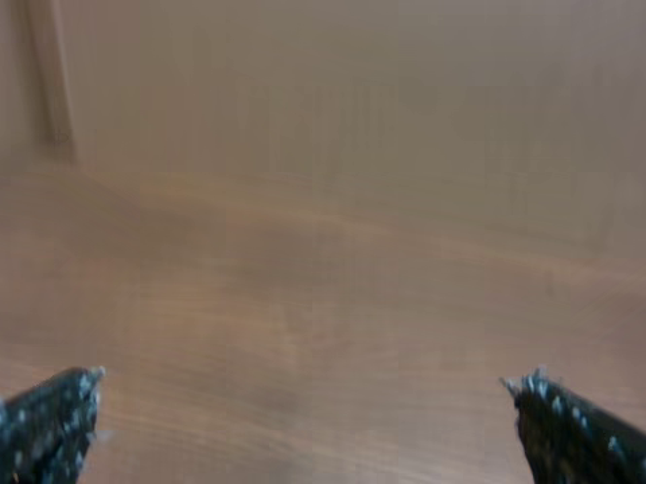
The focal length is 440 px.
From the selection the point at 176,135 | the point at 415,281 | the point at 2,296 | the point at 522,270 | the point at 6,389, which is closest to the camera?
the point at 6,389

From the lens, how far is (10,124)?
0.642 meters

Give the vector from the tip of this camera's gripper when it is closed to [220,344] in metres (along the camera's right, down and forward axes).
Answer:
(-0.096, 0.065, 0.323)

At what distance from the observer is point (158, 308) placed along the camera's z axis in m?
0.448

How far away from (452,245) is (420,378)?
25.9cm

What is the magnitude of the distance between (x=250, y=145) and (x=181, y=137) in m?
0.110

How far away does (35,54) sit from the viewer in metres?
0.626

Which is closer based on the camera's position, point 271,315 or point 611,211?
point 271,315

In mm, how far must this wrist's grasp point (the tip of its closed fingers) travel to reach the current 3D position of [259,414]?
291

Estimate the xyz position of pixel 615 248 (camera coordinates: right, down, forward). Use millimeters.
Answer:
(417, 9, 627)

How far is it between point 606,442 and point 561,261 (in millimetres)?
623

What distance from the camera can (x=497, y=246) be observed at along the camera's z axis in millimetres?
632

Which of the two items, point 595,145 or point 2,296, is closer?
point 2,296

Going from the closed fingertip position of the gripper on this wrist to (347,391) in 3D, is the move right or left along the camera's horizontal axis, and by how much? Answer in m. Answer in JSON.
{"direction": "right", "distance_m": 0.025}

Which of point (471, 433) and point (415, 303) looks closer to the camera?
point (471, 433)

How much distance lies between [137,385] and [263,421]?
11.3 cm

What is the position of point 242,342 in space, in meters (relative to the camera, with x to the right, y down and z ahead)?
(-0.078, 0.098, 0.425)

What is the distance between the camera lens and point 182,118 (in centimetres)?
63.9

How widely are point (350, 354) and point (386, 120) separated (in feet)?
1.063

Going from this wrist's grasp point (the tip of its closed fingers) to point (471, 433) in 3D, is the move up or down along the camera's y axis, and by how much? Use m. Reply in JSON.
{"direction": "down", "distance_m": 0.128}

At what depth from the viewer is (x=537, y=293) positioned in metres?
0.549

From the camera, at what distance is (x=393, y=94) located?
0.572 metres

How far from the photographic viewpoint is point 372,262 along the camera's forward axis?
563mm

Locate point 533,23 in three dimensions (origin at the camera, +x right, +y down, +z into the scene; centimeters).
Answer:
(24.3, -25.3, 50.6)

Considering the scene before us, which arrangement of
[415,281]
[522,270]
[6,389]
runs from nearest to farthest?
[6,389]
[415,281]
[522,270]

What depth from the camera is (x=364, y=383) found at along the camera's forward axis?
1.313 feet

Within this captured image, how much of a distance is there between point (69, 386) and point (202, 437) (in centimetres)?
28.3
